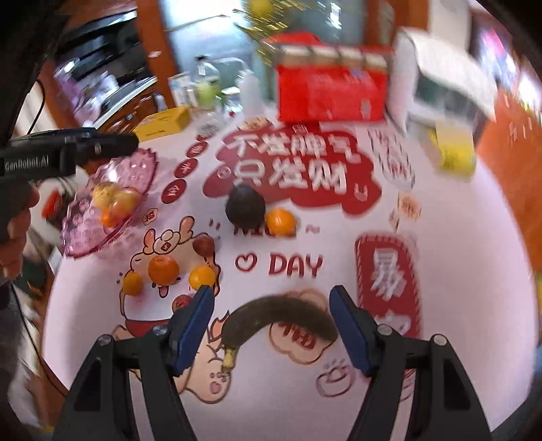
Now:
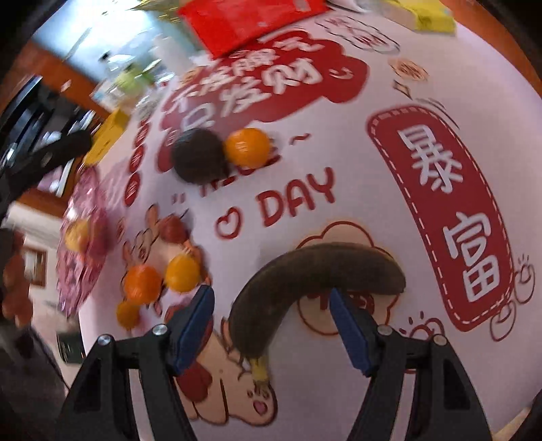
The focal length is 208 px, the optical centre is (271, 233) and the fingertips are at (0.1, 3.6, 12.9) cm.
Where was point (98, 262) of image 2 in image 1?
[120, 230]
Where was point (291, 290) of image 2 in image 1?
[273, 315]
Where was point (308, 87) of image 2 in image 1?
[334, 193]
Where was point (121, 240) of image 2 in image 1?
[148, 225]
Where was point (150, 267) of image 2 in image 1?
[176, 262]
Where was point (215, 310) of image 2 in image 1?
[214, 313]
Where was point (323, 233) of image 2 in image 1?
[301, 293]
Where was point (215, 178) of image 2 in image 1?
[248, 227]
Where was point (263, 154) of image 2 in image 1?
[287, 229]
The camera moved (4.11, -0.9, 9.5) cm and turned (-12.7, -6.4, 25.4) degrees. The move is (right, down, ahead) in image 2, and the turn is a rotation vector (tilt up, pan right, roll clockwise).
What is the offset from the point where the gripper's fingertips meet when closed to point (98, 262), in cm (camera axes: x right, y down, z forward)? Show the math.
Match in image 1: (120, 230)
Lens distortion: too large to triangulate
Estimated depth ≈ 21.9 cm
Right of the camera ≈ -25.0 cm
Down from the camera ≈ 4.1 cm
From the fingertips = (right, down, depth) - fingertips = (-25.0, 4.1, 21.9) - (0.1, 3.6, 12.9) = (-25.1, 0.5, 9.0) cm
If I closed now, would that point be between the fingertips? no
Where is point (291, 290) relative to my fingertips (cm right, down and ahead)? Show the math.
Match in image 1: (273, 315)
Lens distortion: too large to triangulate
Estimated depth ≈ 12.7 cm
Right of the camera = (x - centre x) · depth / focal length = (291 - 271) · 12.7 / 208 = 1.2 cm
Down from the camera = (y - centre y) · depth / focal length = (290 - 233) · 12.7 / 208 = 3.5 cm
From the fingertips = (right, down, depth) - fingertips = (1.2, 3.5, 12.7) - (0.1, 3.6, 12.9) = (1.1, -0.1, -0.2) cm
If I closed now, would that point be between the fingertips? yes
